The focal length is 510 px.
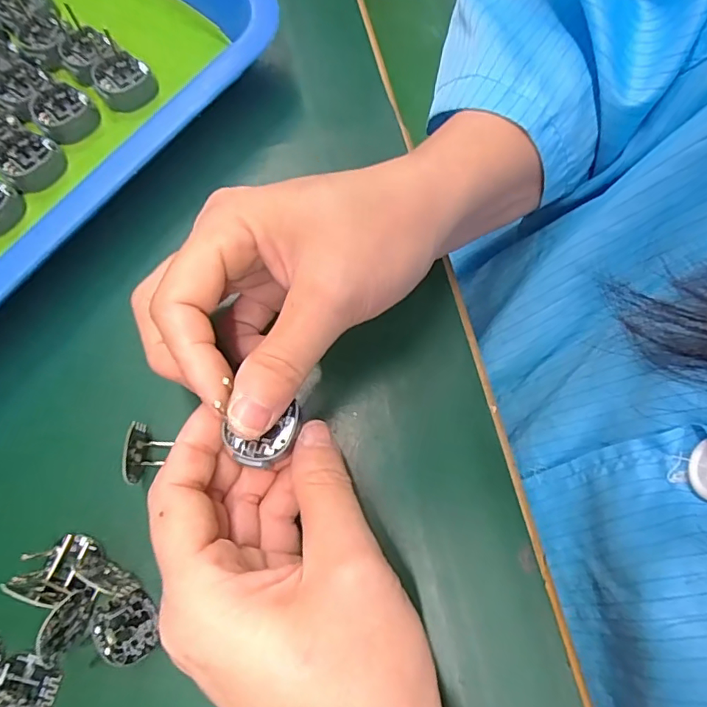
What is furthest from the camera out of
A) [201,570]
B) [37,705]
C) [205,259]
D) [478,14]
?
[478,14]

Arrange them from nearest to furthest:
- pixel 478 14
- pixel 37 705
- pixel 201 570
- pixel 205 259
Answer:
pixel 201 570
pixel 205 259
pixel 37 705
pixel 478 14

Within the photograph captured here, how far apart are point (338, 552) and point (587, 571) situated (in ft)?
0.384

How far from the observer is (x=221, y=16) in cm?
26.7

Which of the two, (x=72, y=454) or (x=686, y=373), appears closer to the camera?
(x=686, y=373)

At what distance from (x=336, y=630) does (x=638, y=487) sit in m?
0.113

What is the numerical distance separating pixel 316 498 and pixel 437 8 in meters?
1.482

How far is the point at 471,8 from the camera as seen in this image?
0.713ft

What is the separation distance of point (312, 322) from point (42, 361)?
141mm

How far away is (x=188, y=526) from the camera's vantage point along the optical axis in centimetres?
14.8

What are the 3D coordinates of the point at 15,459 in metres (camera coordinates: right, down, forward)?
(-0.144, 0.045, 0.219)

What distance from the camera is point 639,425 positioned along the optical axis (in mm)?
182

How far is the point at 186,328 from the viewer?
0.533 ft

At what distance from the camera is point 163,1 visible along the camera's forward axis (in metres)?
0.281

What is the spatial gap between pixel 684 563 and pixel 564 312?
0.325 ft

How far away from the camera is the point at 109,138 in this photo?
25.9cm

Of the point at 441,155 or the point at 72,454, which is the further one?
the point at 72,454

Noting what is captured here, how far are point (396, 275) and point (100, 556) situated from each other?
159mm

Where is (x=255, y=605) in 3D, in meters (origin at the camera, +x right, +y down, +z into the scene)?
(-0.026, 0.067, 0.136)

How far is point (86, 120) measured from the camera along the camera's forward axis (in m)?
0.256

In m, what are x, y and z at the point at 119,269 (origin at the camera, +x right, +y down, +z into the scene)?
(-0.108, -0.039, 0.237)

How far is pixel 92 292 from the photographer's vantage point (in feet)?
0.765

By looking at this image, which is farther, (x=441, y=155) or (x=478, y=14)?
(x=478, y=14)
